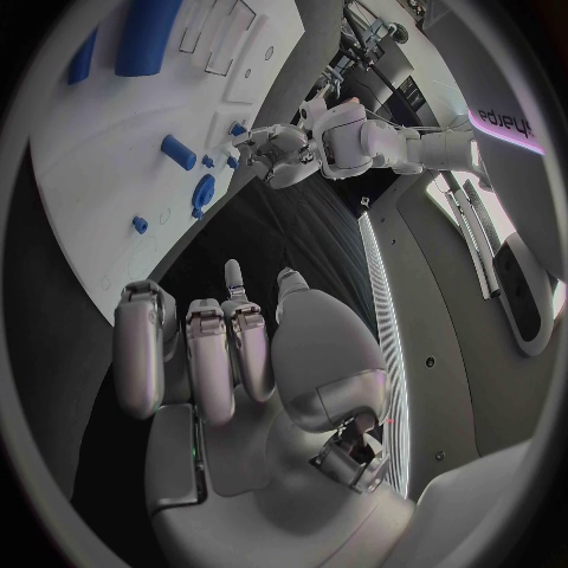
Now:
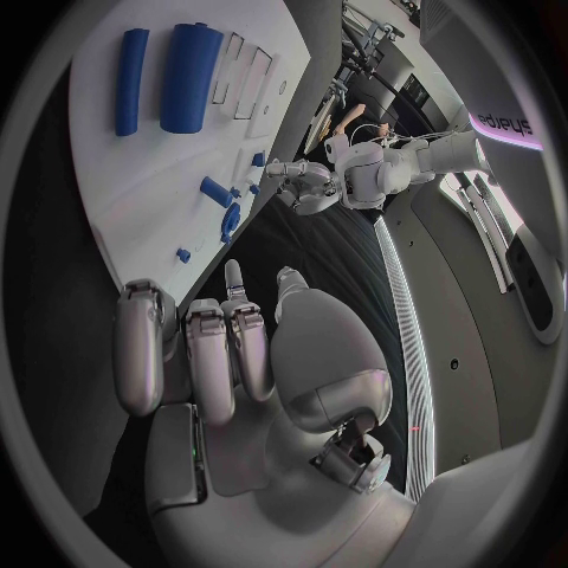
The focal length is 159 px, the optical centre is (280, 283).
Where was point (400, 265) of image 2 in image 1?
[381, 261]
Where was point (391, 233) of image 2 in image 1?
[374, 230]
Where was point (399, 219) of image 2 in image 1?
[383, 216]
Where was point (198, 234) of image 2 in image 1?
[160, 203]
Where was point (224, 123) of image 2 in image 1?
[196, 79]
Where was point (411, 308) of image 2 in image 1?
[390, 304]
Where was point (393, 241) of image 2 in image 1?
[376, 238]
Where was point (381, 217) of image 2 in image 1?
[366, 212]
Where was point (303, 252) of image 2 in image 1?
[284, 238]
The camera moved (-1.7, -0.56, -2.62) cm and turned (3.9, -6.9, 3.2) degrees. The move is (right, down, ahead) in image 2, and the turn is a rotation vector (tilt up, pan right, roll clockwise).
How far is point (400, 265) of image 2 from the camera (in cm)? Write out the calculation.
In image 1: (381, 261)
Lens distortion: too large to triangulate
Depth by eye ≈ 167.3 cm
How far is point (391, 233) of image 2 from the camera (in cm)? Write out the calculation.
In image 1: (374, 230)
Lens distortion: too large to triangulate
Depth by eye ≈ 210.1 cm
